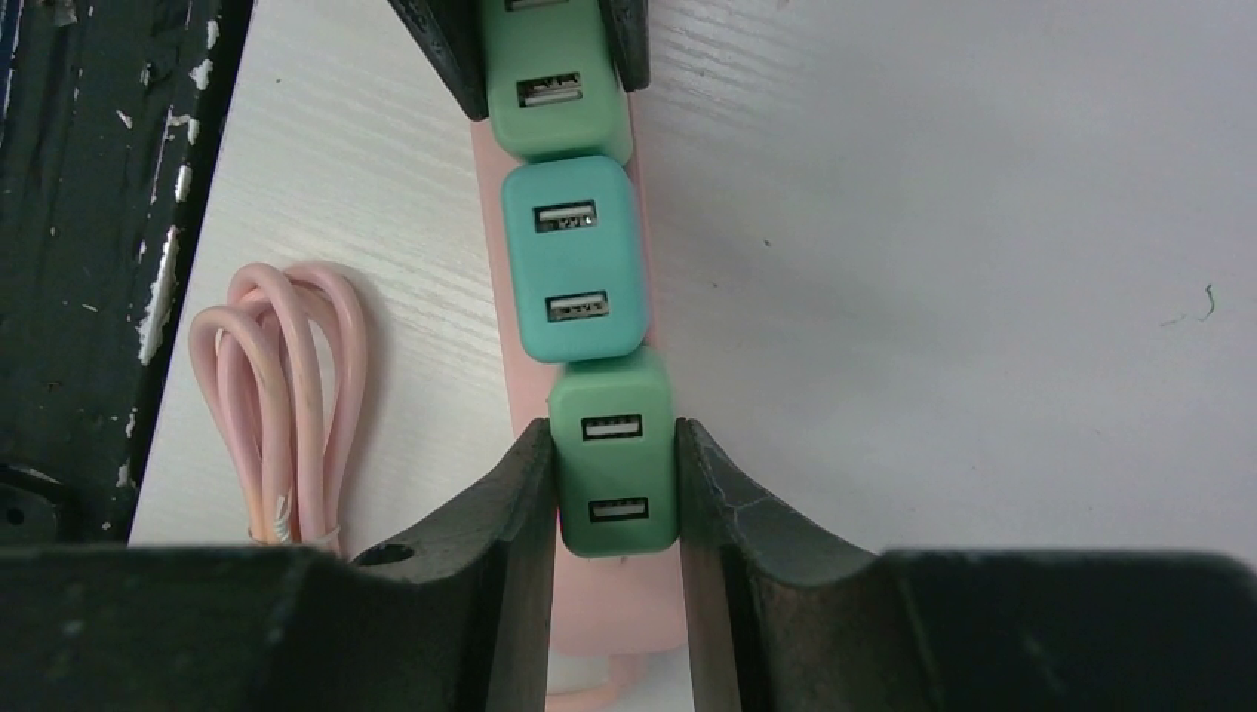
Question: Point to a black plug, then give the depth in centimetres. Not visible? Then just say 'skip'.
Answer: skip

Question: Find a teal plug. Give the pixel, then the depth in centimetres. Not visible? Then just say 'skip'.
Answer: (574, 260), 12.5 cm

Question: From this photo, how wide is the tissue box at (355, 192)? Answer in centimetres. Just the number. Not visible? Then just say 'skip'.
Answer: skip

Question: How far into the scene is the green plug at (615, 467), counting from the camera? Answer in centimetres. Just the number. Not visible? Then just say 'skip'.
Answer: 13.1

